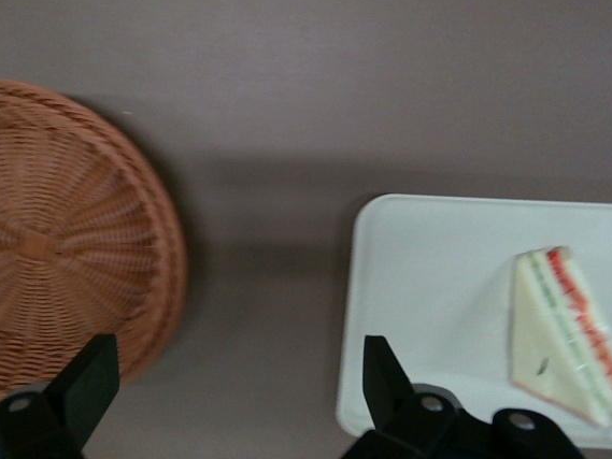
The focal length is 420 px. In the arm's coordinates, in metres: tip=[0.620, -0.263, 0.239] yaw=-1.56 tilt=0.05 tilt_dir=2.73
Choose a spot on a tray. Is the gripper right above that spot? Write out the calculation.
Tray: at (423, 287)
Going straight down, the gripper lands at: (266, 209)
Offset right in the picture ≈ 0.153 m
Offset up in the picture ≈ -0.080 m
Picture right, in the arm's axes = (cos(yaw), sin(yaw)) = (cos(-1.56), sin(-1.56)) = (0.011, -1.000)
Picture up, in the arm's axes = (-sin(yaw), cos(yaw)) = (1.000, 0.011)
Move = offset right × picture right + offset up × picture up = 0.153 × (0.011, -1.000) + (-0.080) × (1.000, 0.011) = (-0.078, -0.154) m
Goal = tip + move = (0.620, -0.263) + (-0.078, -0.154) = (0.542, -0.417) m
Length of the move = √((-0.078)² + (-0.154)²) = 0.173 m
Lined up (within 0.02 m)? 0.173 ≥ 0.02, so no
